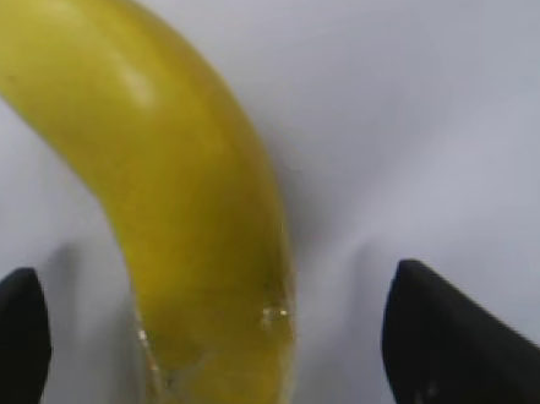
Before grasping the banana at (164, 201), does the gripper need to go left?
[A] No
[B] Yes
[B]
